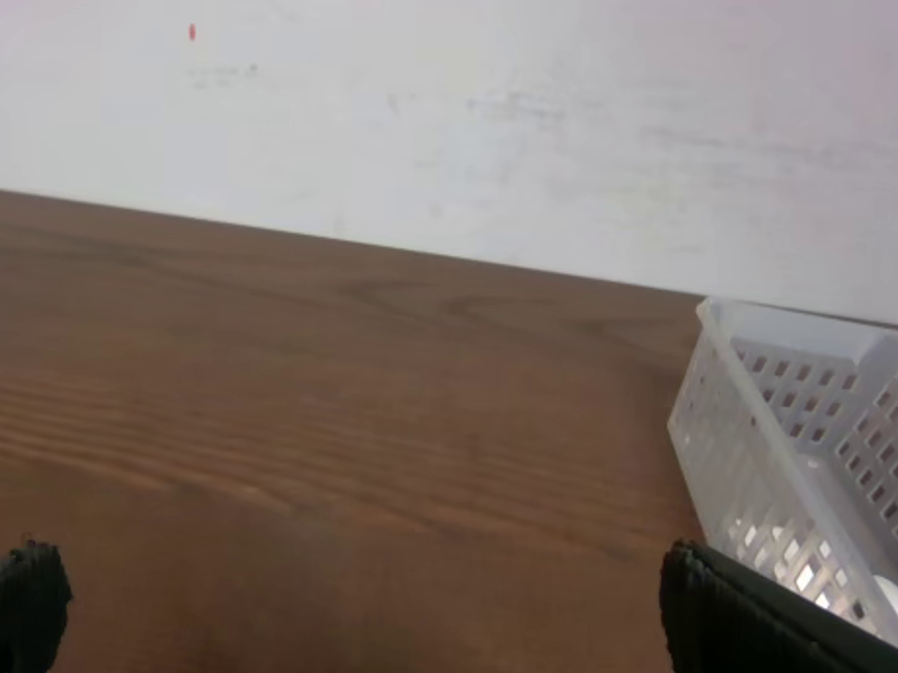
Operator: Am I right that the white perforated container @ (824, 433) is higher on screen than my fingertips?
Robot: Yes.
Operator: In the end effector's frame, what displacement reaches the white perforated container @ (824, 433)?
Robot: 0.303 m right, 0.153 m down, 0.275 m forward.
